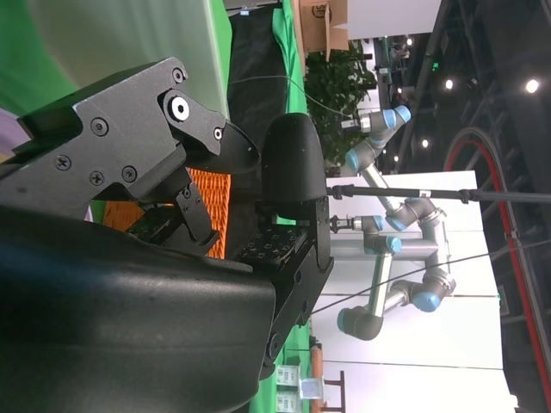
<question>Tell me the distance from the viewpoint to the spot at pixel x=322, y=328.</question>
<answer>177 cm.</answer>
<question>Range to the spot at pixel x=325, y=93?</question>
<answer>368 cm.</answer>
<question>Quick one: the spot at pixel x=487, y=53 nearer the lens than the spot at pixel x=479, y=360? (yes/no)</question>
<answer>No.</answer>
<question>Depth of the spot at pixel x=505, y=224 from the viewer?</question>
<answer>323 cm.</answer>
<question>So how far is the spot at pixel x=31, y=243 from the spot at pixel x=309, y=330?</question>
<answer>152 cm.</answer>
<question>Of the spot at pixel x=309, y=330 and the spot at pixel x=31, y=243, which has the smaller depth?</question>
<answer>The spot at pixel x=31, y=243.</answer>
